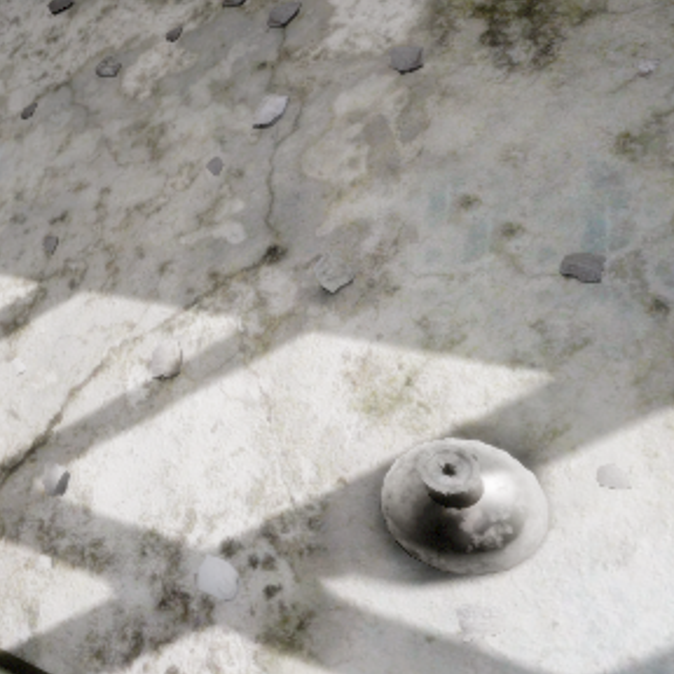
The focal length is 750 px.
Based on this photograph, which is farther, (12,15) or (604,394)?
(12,15)

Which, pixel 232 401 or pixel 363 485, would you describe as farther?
pixel 232 401

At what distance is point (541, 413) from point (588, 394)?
0.58ft

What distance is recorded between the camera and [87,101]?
454cm

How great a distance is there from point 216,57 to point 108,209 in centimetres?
107

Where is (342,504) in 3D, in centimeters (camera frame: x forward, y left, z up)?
(301, -1, -69)

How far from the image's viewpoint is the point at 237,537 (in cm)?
304

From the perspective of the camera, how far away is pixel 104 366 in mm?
3615

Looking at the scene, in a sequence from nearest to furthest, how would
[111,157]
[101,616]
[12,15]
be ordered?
1. [101,616]
2. [111,157]
3. [12,15]

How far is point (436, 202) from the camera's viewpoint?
11.8 ft

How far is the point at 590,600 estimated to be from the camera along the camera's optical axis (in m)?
2.67

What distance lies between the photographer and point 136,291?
149 inches

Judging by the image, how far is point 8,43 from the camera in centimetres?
503

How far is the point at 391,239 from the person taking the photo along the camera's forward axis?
355 cm

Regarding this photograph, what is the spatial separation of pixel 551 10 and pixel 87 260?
8.31 ft

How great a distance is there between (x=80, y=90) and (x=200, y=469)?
8.81 ft

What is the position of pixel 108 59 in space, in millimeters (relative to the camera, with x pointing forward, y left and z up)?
(4617, 1406, 1658)

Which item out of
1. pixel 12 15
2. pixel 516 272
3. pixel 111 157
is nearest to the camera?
pixel 516 272

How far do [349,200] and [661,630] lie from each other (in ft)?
7.26

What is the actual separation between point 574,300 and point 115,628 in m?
2.31

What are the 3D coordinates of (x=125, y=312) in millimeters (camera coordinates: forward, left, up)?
(3738, 1089, 119)

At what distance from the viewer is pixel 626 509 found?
279 centimetres

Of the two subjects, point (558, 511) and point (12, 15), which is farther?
point (12, 15)
